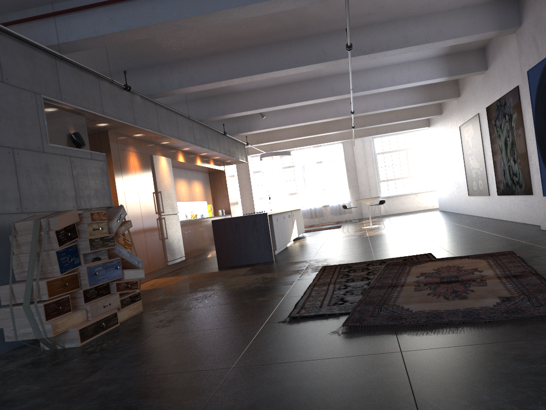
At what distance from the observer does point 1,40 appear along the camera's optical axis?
5.05m

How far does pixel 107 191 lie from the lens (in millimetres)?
6772

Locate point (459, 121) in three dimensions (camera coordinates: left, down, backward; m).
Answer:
(-4.98, -2.80, -14.11)

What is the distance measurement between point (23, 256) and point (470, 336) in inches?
156

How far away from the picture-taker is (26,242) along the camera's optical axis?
447cm

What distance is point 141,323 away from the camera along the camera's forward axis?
5009 millimetres

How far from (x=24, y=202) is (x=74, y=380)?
2554 mm

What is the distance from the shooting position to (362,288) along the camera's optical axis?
508cm

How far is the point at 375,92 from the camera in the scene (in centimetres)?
1141

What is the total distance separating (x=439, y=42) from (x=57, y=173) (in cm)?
645

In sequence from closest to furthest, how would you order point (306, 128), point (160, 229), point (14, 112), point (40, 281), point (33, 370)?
point (33, 370) < point (40, 281) < point (14, 112) < point (160, 229) < point (306, 128)

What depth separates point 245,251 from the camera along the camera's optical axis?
9.32 m

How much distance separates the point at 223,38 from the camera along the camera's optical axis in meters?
7.94

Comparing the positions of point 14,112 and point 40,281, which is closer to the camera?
point 40,281

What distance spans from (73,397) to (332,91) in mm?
9545

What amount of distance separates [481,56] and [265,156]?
6.74 meters

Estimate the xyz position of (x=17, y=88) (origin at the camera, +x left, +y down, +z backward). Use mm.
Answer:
(3033, -1394, -5191)

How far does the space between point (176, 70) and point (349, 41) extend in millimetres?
3564

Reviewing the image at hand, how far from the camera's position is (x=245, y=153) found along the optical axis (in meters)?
16.0

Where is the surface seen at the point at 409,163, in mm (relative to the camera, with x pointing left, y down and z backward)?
(-5527, -2459, -22481)

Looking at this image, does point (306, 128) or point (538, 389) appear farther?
point (306, 128)

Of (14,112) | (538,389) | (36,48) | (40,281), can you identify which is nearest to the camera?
(538,389)
